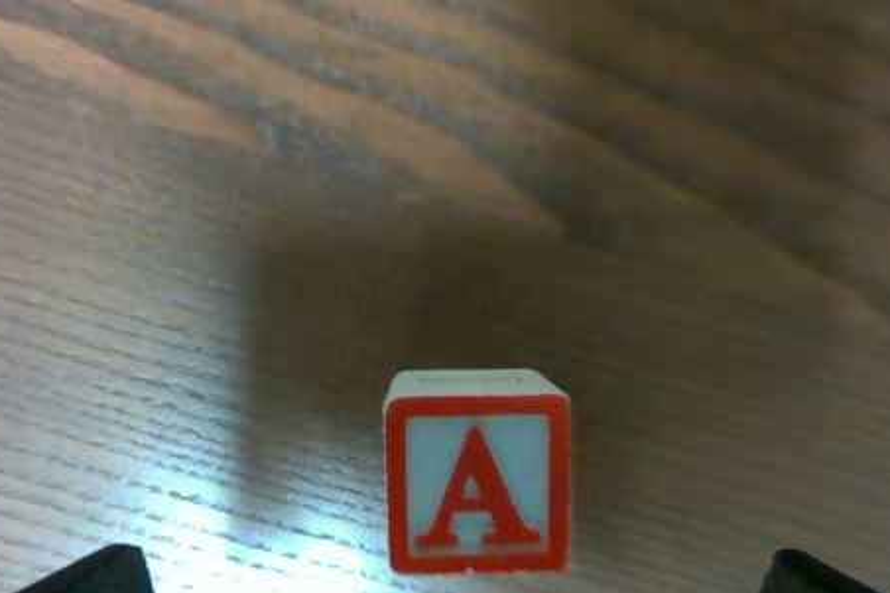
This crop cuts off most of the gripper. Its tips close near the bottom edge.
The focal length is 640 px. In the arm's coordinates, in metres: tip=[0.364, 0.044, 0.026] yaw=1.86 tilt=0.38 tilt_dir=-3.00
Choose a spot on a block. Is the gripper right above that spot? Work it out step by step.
Block: at (477, 422)
Where the gripper would land: (442, 561)
Offset right in the picture ≈ 0.005 m
Offset up in the picture ≈ 0.024 m
Picture right, in the arm's axes = (cos(yaw), sin(yaw)) = (cos(1.86), sin(1.86)) = (-0.285, 0.958)
Picture up, in the arm's axes = (-sin(yaw), cos(yaw)) = (-0.958, -0.285)
Move = offset right × picture right + offset up × picture up = 0.005 × (-0.285, 0.958) + 0.024 × (-0.958, -0.285) = (-0.024, -0.002) m
Target = tip + move = (0.364, 0.044) + (-0.024, -0.002) = (0.340, 0.042) m
Distance to move = √((-0.024)² + (-0.002)²) = 0.024 m
Lined up (within 0.02 m)? 0.024 ≥ 0.02, so no
